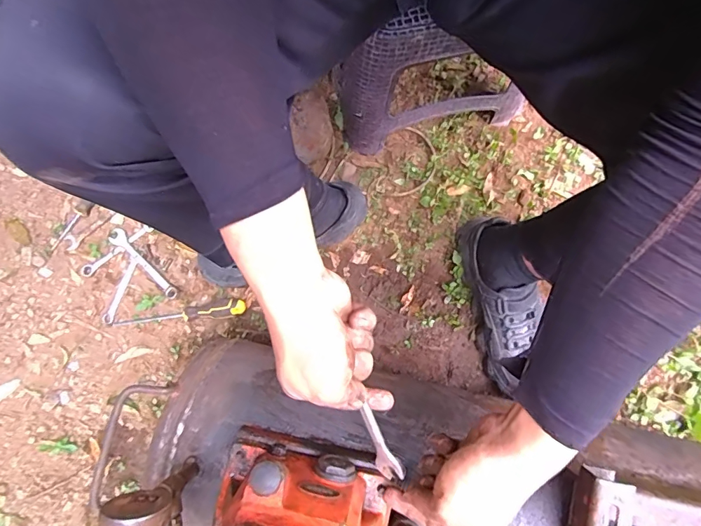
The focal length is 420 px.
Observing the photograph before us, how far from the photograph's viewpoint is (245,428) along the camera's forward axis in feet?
1.415

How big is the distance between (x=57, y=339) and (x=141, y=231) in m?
0.232

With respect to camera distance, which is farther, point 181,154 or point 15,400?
point 15,400

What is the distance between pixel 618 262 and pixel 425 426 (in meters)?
0.274

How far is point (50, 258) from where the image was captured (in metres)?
0.750

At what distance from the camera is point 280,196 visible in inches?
10.48

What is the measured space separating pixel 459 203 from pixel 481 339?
0.237 m

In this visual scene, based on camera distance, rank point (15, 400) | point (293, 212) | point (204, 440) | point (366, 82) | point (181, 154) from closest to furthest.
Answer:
1. point (181, 154)
2. point (293, 212)
3. point (204, 440)
4. point (366, 82)
5. point (15, 400)

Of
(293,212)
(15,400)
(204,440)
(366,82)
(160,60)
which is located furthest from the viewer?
(15,400)

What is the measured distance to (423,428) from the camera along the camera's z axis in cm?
45.0

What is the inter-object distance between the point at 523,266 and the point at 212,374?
16.77 inches

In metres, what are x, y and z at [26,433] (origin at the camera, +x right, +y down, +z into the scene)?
(-0.539, 0.284, 0.695)

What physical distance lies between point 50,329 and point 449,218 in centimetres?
72.5

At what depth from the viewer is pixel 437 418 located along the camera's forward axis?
0.461 meters

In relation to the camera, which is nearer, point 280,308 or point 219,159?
point 219,159

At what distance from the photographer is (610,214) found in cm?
27.0

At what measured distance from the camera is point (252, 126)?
0.826 ft

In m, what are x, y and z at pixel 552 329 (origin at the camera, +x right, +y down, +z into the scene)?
(0.142, 0.047, 0.295)

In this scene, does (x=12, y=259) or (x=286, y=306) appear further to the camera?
(x=12, y=259)

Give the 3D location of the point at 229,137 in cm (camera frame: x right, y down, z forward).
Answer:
(-7.1, -7.3, 24.4)

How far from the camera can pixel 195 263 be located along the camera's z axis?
29.36 inches

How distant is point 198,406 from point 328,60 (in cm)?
38.4

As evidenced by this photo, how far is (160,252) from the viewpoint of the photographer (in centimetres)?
75.3
